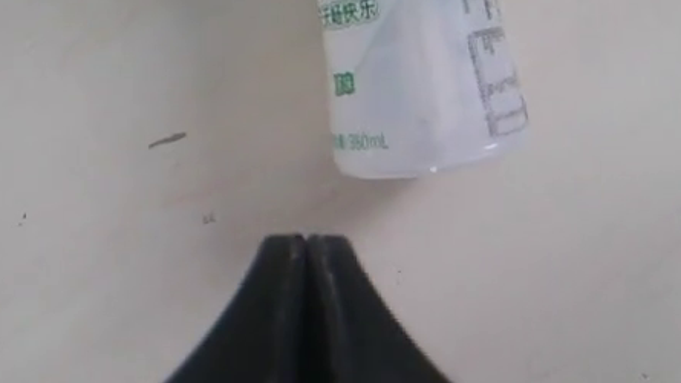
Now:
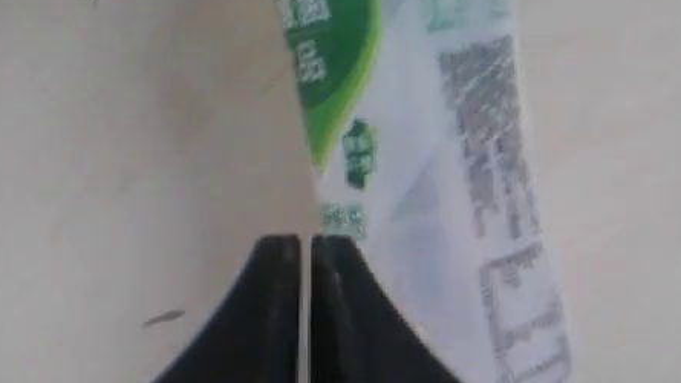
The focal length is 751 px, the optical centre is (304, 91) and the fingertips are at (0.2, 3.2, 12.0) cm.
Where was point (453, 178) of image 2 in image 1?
out of view
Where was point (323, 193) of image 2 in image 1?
out of view
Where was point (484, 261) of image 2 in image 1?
[470, 31]
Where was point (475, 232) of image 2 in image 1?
[463, 8]
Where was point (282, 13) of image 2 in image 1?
out of view
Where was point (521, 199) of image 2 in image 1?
out of view
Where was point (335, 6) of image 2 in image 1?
out of view
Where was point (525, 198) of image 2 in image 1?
out of view
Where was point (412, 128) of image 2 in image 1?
out of view
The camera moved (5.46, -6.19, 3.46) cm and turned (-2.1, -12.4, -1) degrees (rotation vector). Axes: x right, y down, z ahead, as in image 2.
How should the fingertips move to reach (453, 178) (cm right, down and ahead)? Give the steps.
Same point in image 1: out of view, so can't triangulate
Estimated depth ≈ 17.0 cm
Right of the camera = (x − centre x) × depth / focal length = (453 − 304) × 17.0 / 751 = 3.4 cm
Down from the camera = (y − centre y) × depth / focal length = (178 − 91) × 17.0 / 751 = 2.0 cm
From the fingertips = (right, down, depth) − fingertips = (3.4, 2.0, 17.0) − (0.2, 3.2, 12.0) = (3.2, -1.2, 5.0) cm
Between the fingers? no
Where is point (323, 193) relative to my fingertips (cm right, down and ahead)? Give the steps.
Same point in image 1: out of view, so can't triangulate
Estimated depth ≈ 18.6 cm
Right of the camera = (x − centre x) × depth / focal length = (323 − 304) × 18.6 / 751 = 0.5 cm
Down from the camera = (y − centre y) × depth / focal length = (193 − 91) × 18.6 / 751 = 2.5 cm
From the fingertips = (right, down, depth) − fingertips = (0.5, 2.5, 18.6) − (0.2, 3.2, 12.0) = (0.3, -0.7, 6.6) cm
Between the fingers? no
